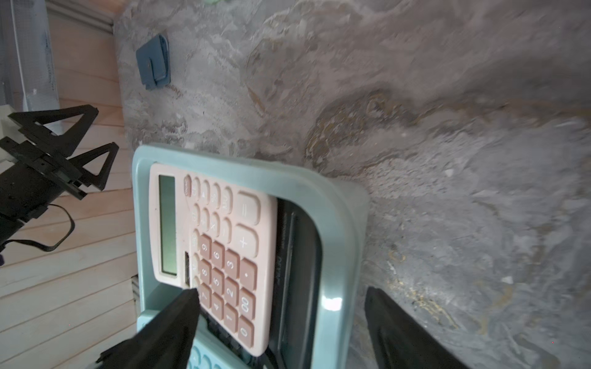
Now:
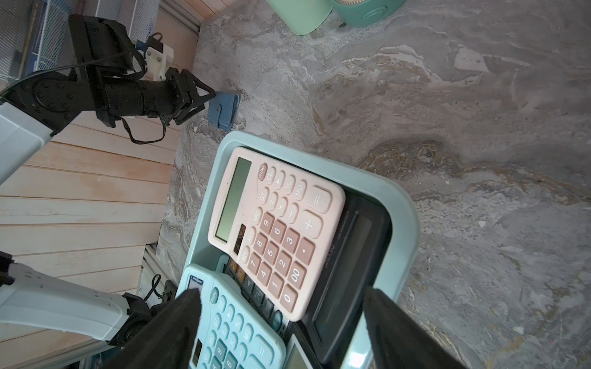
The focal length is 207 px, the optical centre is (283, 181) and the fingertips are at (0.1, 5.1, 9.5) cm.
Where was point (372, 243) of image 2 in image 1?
[312, 252]
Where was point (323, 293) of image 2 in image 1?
[281, 314]
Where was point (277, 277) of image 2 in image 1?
[230, 309]
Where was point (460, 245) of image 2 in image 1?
[431, 202]
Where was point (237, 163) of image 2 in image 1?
[160, 183]
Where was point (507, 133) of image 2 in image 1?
[457, 58]
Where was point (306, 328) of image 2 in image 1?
[275, 356]
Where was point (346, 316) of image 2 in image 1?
[304, 338]
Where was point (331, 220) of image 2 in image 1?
[265, 231]
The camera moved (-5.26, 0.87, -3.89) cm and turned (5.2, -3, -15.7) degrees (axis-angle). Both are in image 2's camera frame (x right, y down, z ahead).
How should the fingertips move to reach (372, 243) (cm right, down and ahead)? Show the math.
Same point in image 1: (312, 252)
Lens distortion: small
Without the rotation = (312, 252) rotated by (-5.2, 3, 15.7) degrees = (300, 281)
Parallax in x = 300 - 372 = -72 px
Pixels from centre = 300 - 283 = 17 px
Depth = (focal length * move right - pixels from centre * move ahead) / parallax = (207 * (-5.26) - 17 * (-3.89)) / (-72) = (-1088.82 - (-66.13)) / (-72) = -1022.69 / (-72) = 14.2 cm
Right of the camera ~ 6.2 cm
Down from the camera ~ 4.0 cm
From the fingertips = (right, down, depth) - fingertips = (6.2, 4.0, 14.2) - (0.1, 5.1, 9.5) = (6.1, -1.1, 4.7) cm
Is that point where the fingertips would close? no
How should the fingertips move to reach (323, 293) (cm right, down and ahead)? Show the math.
Same point in image 1: (281, 314)
Lens distortion: small
Without the rotation = (281, 314) rotated by (-5.2, 3, 15.7) degrees = (251, 337)
Parallax in x = 251 - 323 = -72 px
Pixels from centre = 251 - 283 = -32 px
Depth = (focal length * move right - pixels from centre * move ahead) / parallax = (207 * (-5.26) - (-32) * (-3.89)) / (-72) = (-1088.82 - 124.48) / (-72) = -1213.3 / (-72) = 16.9 cm
Right of the camera ~ 3.2 cm
Down from the camera ~ 8.6 cm
From the fingertips = (right, down, depth) - fingertips = (3.2, 8.6, 16.9) - (0.1, 5.1, 9.5) = (3.1, 3.5, 7.4) cm
Is that point where the fingertips would close? no
